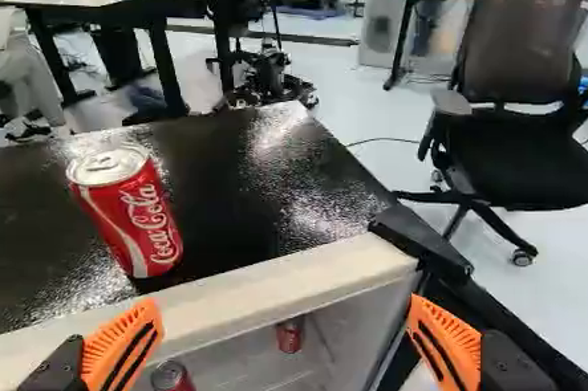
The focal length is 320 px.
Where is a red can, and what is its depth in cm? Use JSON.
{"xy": [116, 183], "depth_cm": 20.6}
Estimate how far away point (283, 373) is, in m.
0.61
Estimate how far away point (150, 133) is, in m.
0.47
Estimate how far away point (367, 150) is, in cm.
201.5
